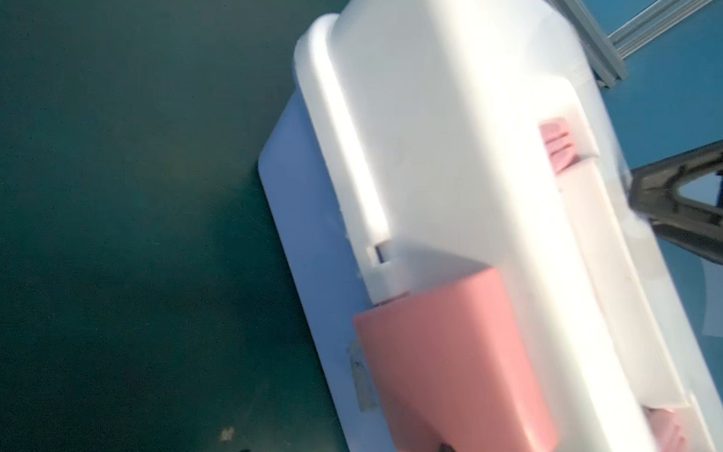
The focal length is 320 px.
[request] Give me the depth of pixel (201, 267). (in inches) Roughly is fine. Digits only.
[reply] 6
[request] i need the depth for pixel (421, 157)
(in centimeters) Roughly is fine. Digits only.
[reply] 10
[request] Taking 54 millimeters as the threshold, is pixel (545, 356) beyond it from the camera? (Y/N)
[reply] Y
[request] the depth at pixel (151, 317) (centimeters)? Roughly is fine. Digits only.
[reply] 12
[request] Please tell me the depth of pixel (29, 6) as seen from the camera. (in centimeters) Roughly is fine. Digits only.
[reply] 14
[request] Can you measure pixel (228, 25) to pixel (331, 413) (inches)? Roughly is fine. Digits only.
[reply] 9
